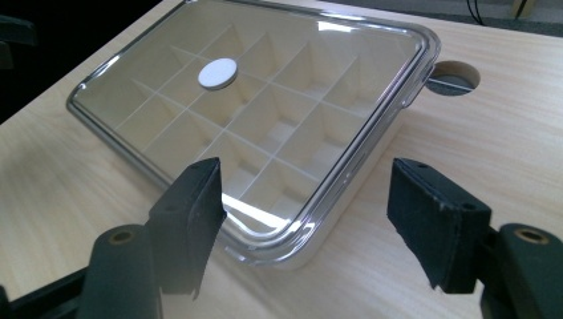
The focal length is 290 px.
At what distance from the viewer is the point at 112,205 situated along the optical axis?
304mm

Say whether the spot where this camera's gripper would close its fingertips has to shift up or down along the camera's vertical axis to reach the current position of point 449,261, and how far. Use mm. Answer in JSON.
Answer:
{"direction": "down", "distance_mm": 19}

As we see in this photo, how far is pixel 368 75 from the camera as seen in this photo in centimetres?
26.9

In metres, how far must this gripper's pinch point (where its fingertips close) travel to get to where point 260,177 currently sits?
0.110

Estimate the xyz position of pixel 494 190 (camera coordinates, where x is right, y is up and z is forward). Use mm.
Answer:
(159, -24, 213)

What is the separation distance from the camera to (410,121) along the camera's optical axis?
265 millimetres

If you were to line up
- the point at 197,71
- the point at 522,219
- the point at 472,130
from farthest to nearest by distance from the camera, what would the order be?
the point at 197,71 > the point at 472,130 > the point at 522,219

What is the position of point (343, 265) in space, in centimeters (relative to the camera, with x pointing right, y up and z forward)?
(4.6, -7.8, 21.2)

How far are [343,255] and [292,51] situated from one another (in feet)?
0.706

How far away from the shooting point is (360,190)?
0.790 ft

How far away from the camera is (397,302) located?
19.1 centimetres

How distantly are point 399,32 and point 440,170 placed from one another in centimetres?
11.3

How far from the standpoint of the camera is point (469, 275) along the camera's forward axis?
0.233ft

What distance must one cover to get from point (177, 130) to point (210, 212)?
0.702ft

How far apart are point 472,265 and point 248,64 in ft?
0.946

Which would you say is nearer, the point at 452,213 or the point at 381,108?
the point at 452,213

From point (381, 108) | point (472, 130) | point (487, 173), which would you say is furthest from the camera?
point (472, 130)

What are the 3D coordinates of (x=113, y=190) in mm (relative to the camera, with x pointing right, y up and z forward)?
(-184, -35, 315)

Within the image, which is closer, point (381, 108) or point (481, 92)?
point (381, 108)

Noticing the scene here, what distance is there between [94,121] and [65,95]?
0.298 meters

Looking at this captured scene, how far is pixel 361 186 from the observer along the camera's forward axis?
24.2cm

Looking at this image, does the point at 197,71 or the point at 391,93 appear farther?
the point at 197,71

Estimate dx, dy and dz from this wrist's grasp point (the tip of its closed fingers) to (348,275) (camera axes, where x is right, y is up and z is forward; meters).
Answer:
(0.040, -0.077, 0.095)

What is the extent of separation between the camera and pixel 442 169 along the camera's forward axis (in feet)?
0.762

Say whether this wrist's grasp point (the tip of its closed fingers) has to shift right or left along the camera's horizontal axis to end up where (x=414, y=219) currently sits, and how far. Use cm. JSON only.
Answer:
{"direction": "right", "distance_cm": 3.1}

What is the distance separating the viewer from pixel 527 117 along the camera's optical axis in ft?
0.780
